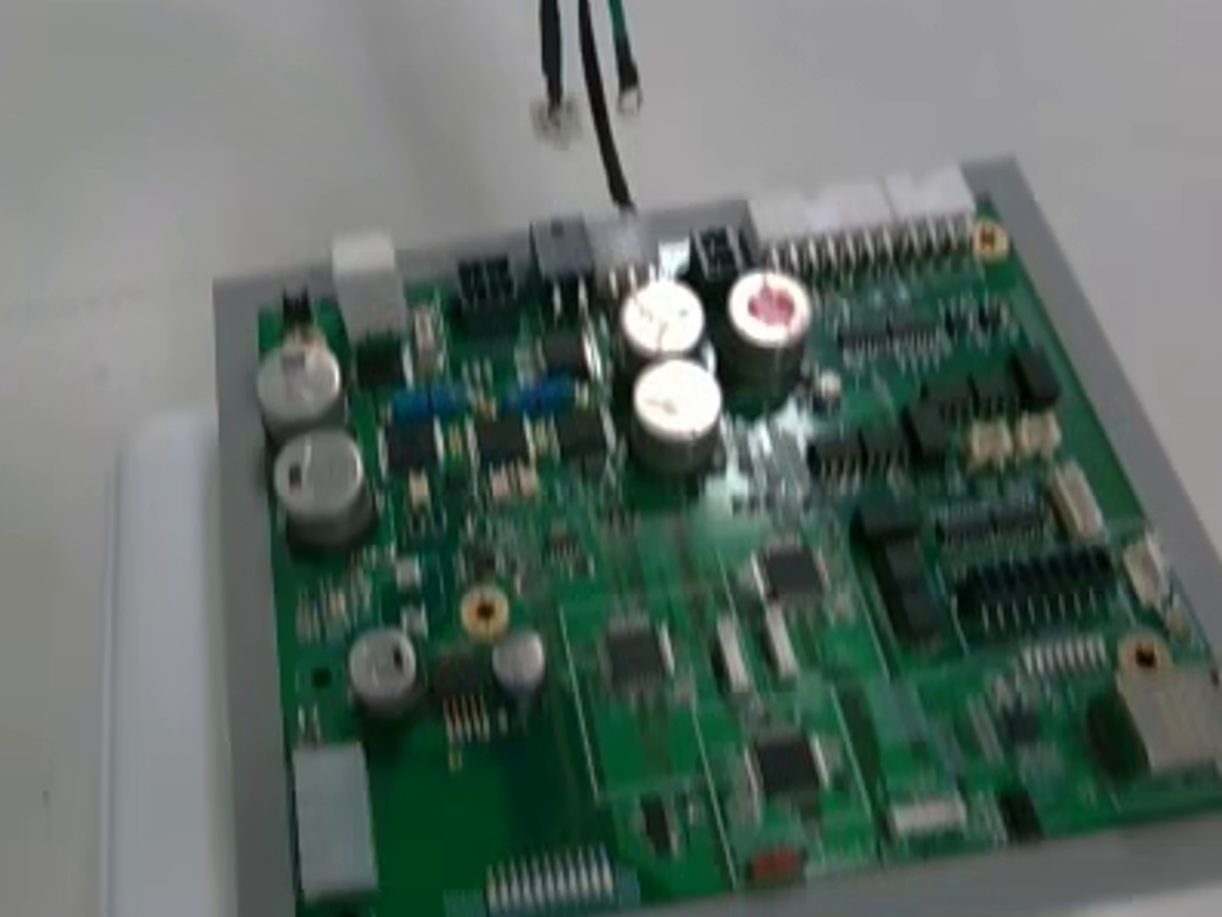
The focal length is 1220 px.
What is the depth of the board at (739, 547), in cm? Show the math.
Physical size ≈ 17.0 cm
Edge pixels: (276, 619), (1134, 486)
Size in the image = √((1134 − 276)² + (619 − 486)²) = 868 px
Depth = focal length × physical size / size in the image = 1220 × 17.0 / 868 = 23.9 cm
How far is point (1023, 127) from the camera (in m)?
0.492
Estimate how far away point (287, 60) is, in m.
0.543
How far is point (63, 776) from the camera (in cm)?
37.1
